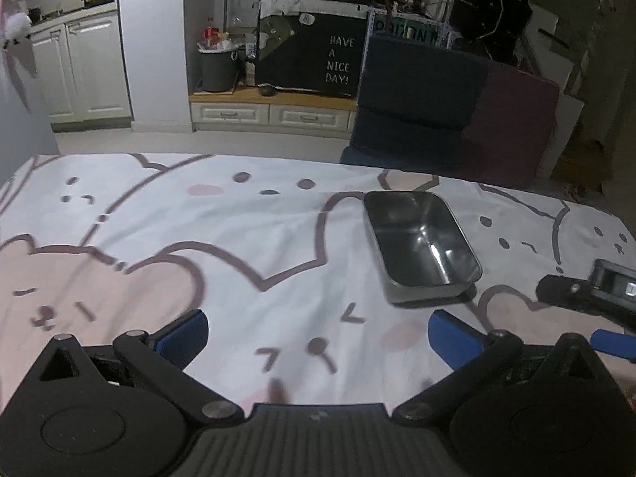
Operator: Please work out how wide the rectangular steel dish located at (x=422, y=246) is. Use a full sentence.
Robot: Width-wise, the rectangular steel dish located at (x=422, y=246) comes in at 9.6 centimeters.
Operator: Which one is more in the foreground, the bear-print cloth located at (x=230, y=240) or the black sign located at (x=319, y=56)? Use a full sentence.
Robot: For the bear-print cloth located at (x=230, y=240) versus the black sign located at (x=319, y=56), closer to the camera is the bear-print cloth.
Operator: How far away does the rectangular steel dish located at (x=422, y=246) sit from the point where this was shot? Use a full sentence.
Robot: The estimated depth of the rectangular steel dish located at (x=422, y=246) from the camera is 38.1 centimeters.
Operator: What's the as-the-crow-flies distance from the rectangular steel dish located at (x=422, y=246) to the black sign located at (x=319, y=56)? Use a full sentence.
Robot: Measured in 3D, the distance from the rectangular steel dish located at (x=422, y=246) to the black sign located at (x=319, y=56) is 169.8 centimeters.
